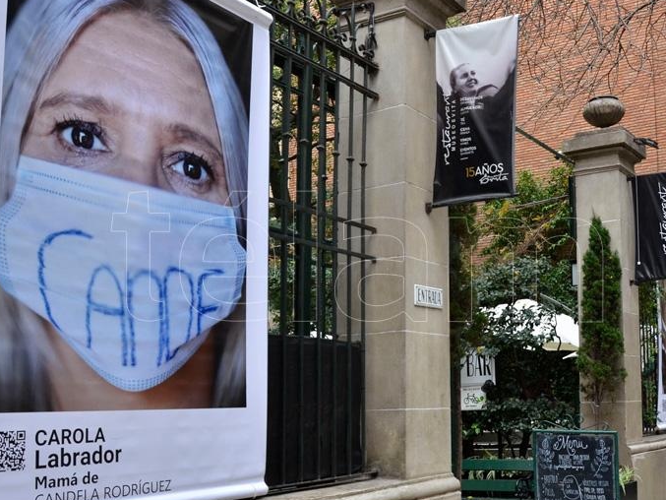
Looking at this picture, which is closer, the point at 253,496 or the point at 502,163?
the point at 253,496

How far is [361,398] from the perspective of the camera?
5.66 metres

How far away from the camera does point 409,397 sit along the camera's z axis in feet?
18.3

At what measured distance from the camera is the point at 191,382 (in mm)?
4252

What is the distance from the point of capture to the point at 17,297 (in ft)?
11.4

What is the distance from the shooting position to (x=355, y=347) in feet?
18.6

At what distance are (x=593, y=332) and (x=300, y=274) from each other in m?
5.86

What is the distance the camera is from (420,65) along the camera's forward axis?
614cm

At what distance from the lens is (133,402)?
12.9 ft

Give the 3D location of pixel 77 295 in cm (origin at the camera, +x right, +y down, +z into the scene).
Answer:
(-113, 20, 372)

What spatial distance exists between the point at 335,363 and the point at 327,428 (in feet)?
1.38

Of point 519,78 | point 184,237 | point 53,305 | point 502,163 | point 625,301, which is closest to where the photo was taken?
point 53,305

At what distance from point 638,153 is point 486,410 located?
4.08m

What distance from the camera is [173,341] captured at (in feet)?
13.8

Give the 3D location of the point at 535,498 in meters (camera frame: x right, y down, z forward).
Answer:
(2.28, 2.80, 9.28)

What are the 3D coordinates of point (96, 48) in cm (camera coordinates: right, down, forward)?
(-110, -94, 393)

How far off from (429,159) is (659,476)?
6599mm

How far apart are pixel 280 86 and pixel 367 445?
246 centimetres

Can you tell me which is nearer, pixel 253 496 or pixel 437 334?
pixel 253 496

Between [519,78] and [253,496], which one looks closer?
[253,496]

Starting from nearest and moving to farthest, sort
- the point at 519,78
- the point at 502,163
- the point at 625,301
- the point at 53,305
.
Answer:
1. the point at 53,305
2. the point at 502,163
3. the point at 625,301
4. the point at 519,78

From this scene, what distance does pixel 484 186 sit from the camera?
5.74 metres

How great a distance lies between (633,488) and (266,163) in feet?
22.0
